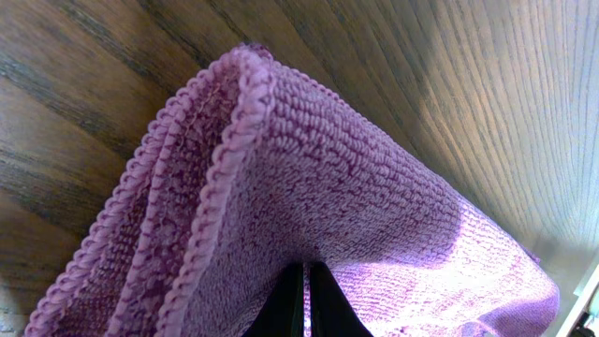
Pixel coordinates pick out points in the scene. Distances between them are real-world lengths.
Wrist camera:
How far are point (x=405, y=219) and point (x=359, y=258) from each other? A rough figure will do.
About 2 centimetres.
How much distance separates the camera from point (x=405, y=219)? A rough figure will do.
About 9 centimetres.
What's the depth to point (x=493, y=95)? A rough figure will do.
About 15 centimetres.
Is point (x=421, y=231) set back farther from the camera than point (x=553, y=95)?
No.
